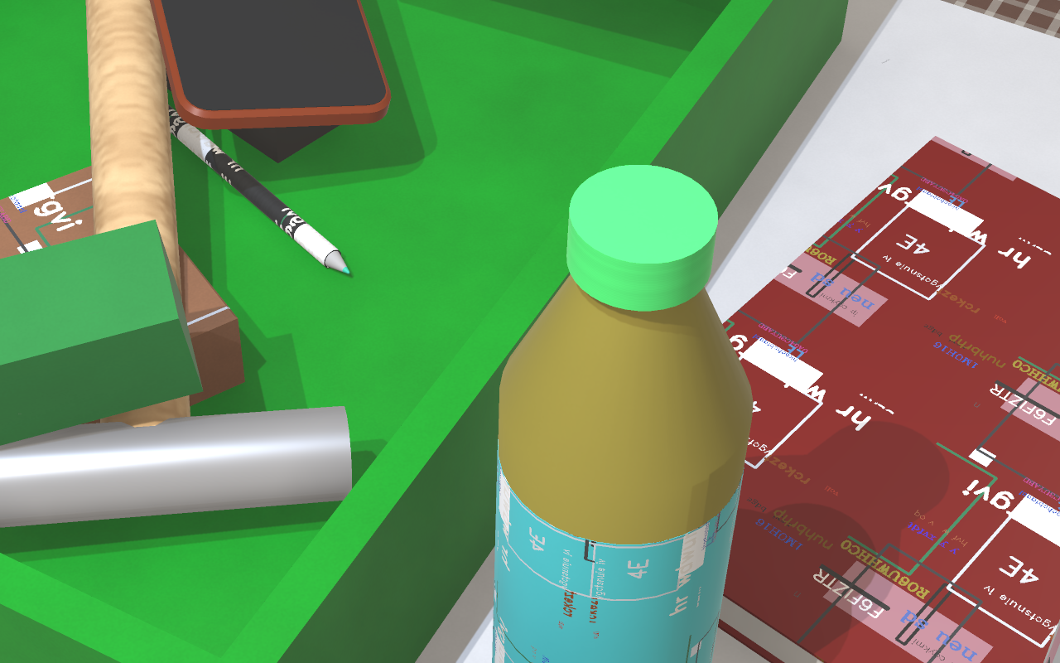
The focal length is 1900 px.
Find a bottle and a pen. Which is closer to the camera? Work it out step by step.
Bottle: pixel (621, 439), depth ≈ 39.7 cm
Pen: pixel (257, 193), depth ≈ 63.7 cm
Comparison: 39.7 < 63.7
Answer: bottle
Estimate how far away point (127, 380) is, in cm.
50.0
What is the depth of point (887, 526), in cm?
53.6
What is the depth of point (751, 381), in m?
0.574
